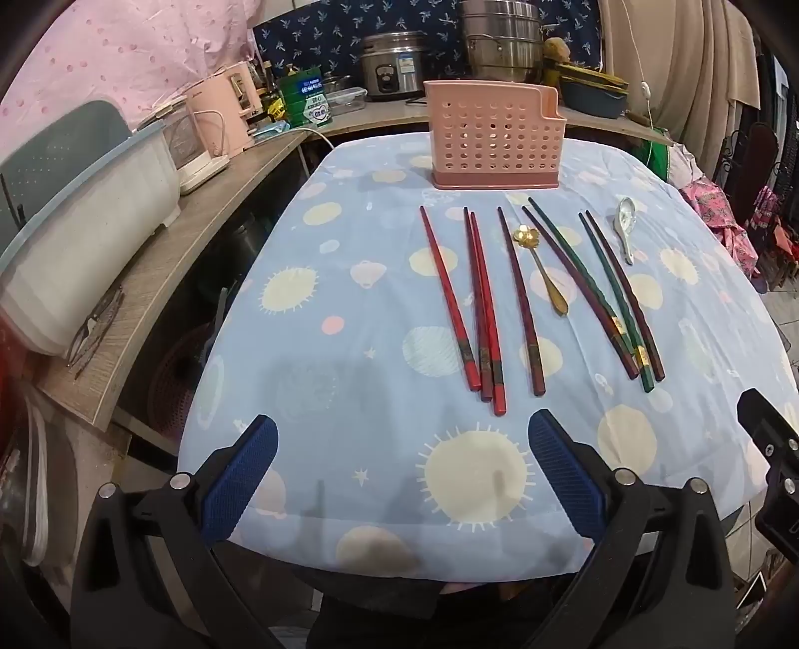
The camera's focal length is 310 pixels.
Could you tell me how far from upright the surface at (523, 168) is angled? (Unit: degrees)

3

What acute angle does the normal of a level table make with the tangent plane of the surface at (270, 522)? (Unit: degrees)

90

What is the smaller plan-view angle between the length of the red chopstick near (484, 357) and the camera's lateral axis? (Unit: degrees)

85

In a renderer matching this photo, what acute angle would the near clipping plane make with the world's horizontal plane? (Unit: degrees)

39

